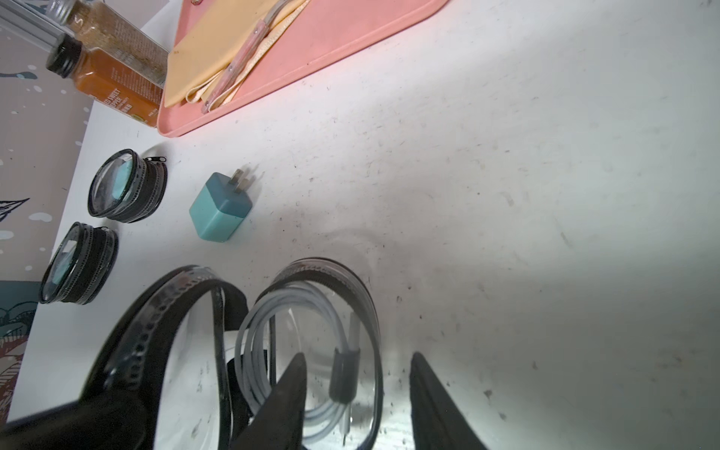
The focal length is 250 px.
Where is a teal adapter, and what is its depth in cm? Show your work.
Location: (220, 212)
Edges: (201, 238), (242, 173)
Apparent size = √((242 - 201)² + (238 - 173)²) = 77 px
Real size ≈ 6.8 cm
Distance from the camera = focal length · real size / apparent size = 250 · 6.8 / 77 = 22.1 cm
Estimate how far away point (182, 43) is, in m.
0.341
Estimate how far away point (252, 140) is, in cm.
25.6
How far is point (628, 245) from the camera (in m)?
0.114
